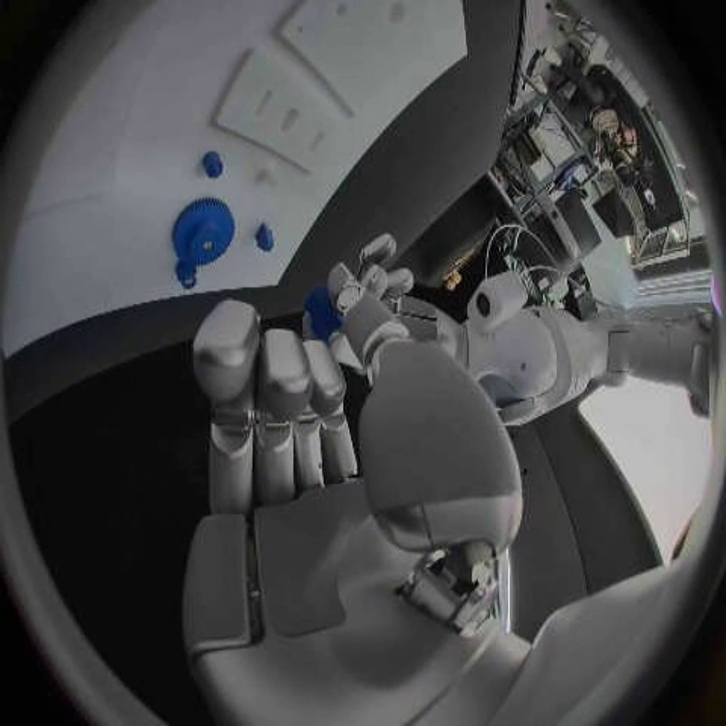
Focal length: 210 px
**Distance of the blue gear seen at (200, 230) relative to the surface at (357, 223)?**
26.4 centimetres

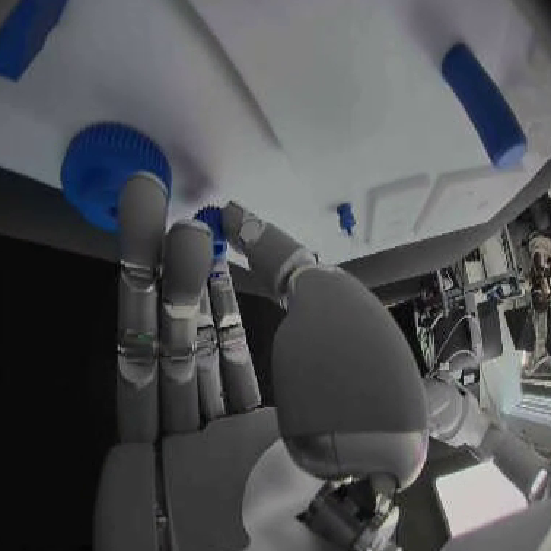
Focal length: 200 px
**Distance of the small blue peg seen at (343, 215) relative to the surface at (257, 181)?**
7.6 centimetres

